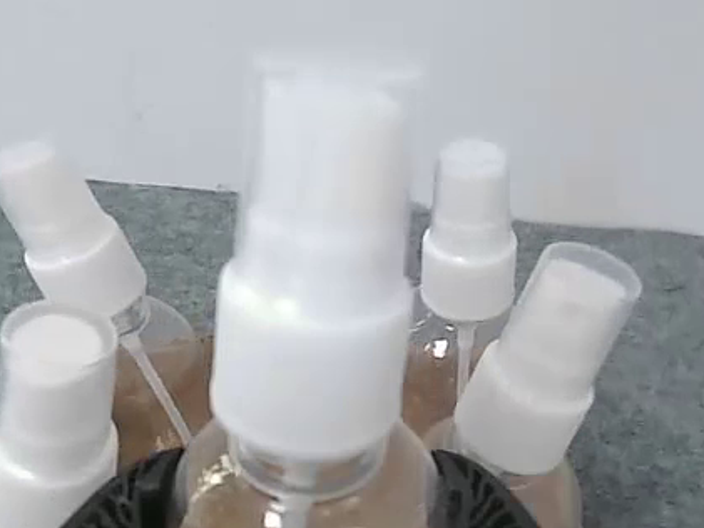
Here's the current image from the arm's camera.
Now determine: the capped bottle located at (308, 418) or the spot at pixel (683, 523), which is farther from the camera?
the spot at pixel (683, 523)
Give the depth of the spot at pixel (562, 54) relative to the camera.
35.3 cm
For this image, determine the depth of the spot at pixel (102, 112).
40.5 cm
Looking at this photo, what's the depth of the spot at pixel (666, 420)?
32.9 cm
